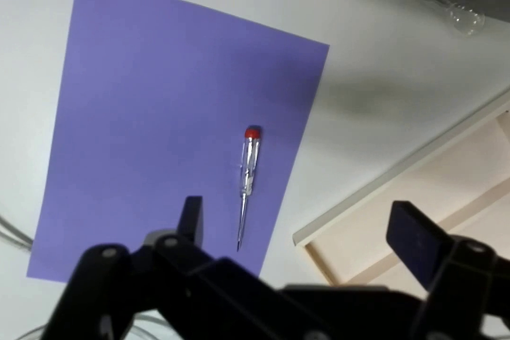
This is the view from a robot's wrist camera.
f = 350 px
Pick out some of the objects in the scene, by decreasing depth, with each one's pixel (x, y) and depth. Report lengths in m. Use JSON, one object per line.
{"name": "screwdriver with red cap", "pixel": [250, 152], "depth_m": 0.372}
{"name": "purple paper sheet", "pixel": [158, 99], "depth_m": 0.365}
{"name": "clear glass bulb", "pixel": [468, 21], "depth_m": 0.349}

